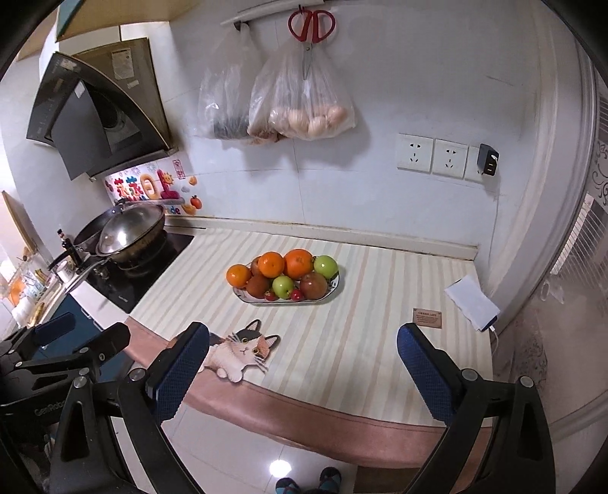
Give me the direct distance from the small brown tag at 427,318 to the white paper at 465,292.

14 cm

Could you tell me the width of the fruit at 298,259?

7 cm

